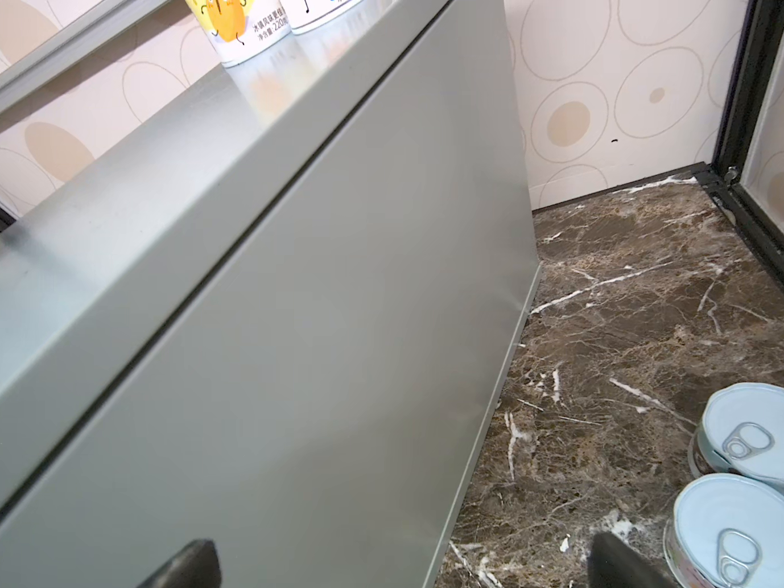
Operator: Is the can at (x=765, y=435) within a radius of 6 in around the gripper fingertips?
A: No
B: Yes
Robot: A
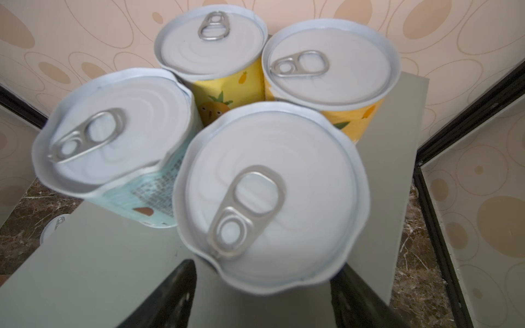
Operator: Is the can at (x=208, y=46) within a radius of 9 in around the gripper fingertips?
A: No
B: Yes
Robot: B
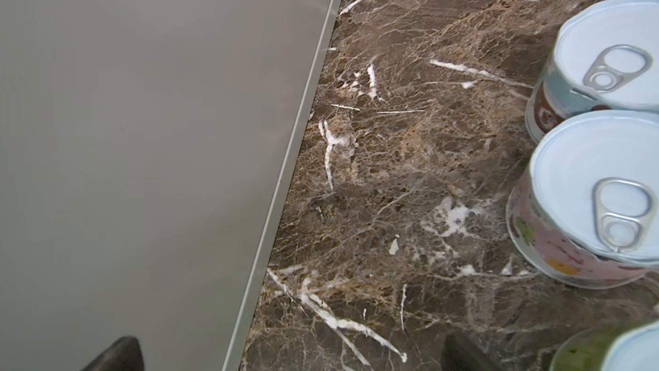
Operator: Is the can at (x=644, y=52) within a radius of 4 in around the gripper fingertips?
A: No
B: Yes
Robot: A
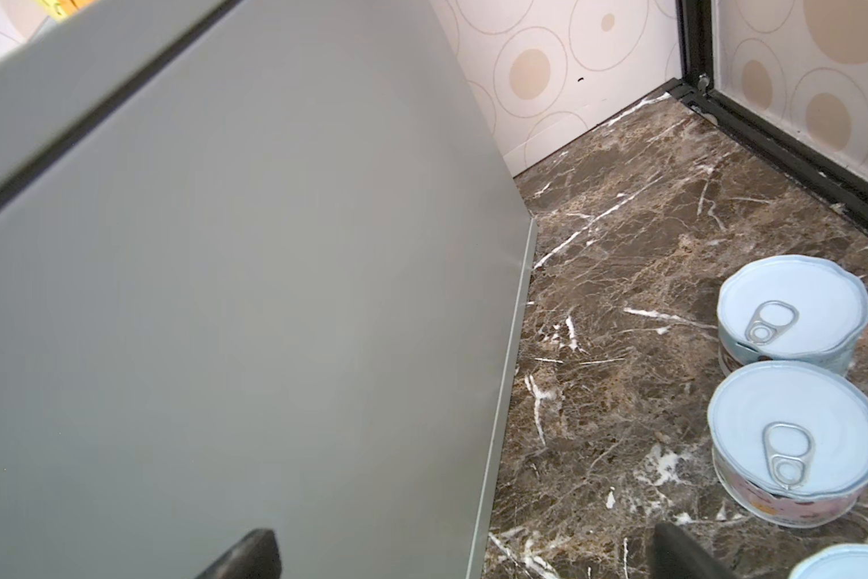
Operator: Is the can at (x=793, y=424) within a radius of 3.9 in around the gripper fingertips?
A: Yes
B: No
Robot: B
